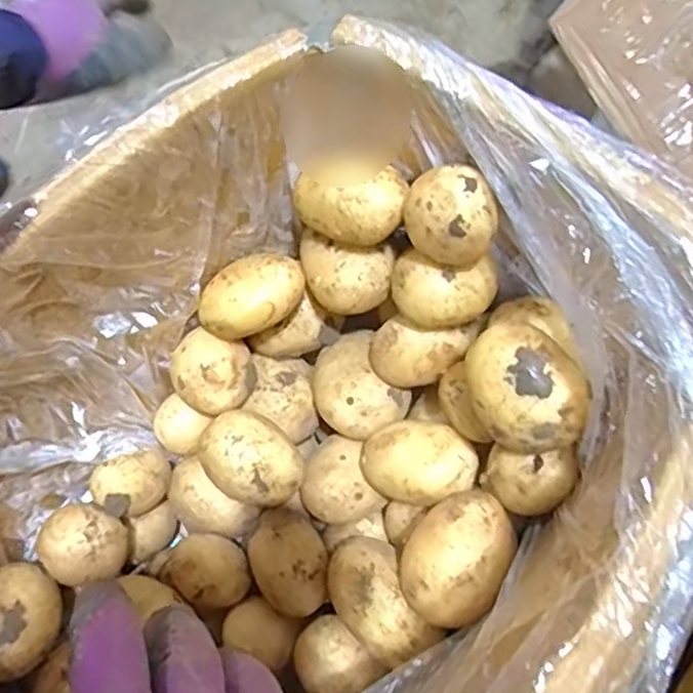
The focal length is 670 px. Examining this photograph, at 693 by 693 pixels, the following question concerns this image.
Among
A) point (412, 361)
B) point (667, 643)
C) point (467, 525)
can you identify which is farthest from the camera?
point (412, 361)

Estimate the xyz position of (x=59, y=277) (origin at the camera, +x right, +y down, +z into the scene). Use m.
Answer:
(-0.175, -0.042, 0.408)

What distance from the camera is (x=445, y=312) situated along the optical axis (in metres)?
0.484

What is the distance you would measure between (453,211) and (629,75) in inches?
7.44

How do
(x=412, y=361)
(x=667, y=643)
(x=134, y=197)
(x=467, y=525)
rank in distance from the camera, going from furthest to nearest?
(x=412, y=361) > (x=467, y=525) > (x=134, y=197) > (x=667, y=643)

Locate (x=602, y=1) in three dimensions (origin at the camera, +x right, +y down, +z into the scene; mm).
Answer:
(197, -265, 515)

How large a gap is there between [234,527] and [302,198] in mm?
283

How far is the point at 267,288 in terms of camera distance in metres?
0.522

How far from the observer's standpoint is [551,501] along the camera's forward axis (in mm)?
466

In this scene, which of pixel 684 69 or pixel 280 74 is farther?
pixel 684 69

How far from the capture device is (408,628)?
49.6cm

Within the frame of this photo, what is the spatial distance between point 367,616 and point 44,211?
35.2cm

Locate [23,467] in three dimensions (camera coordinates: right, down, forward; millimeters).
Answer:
(-235, 88, 486)

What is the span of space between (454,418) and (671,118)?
0.885ft

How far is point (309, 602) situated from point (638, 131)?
1.456 feet

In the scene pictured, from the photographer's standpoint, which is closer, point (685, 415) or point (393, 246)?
point (685, 415)

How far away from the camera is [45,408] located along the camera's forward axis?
48.0 cm

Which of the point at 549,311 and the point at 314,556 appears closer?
the point at 549,311

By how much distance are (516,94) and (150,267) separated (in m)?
0.263

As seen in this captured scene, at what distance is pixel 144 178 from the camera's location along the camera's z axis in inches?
16.08

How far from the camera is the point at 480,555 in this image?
461 mm

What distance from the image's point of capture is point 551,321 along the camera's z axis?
0.474 meters

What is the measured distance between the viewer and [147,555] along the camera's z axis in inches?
23.82
